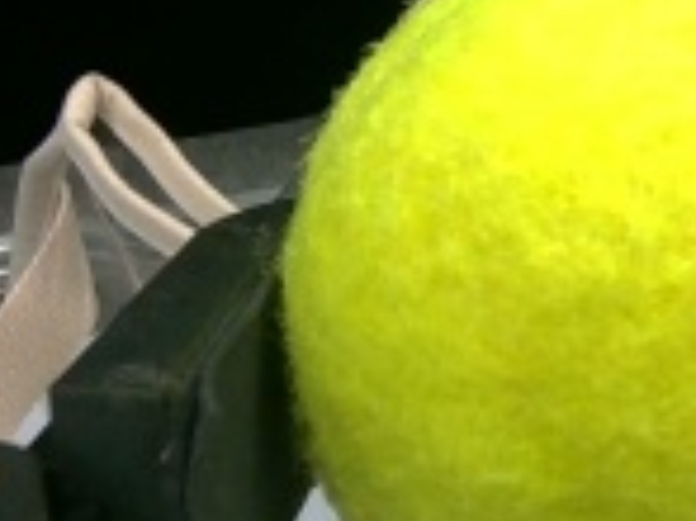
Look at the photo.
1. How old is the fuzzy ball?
The photo can't show how old the ball is.
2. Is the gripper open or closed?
Can't tell from this view
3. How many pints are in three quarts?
There are six pints in three quarts.
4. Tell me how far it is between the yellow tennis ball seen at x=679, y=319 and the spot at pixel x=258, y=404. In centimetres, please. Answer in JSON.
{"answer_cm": 3.5}
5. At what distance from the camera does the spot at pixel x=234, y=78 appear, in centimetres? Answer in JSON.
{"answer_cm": 132.0}
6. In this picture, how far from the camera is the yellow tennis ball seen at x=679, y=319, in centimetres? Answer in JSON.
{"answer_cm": 6.1}
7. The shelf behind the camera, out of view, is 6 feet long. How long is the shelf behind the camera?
The shelf is 6 feet long.
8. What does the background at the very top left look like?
Plain black darkness
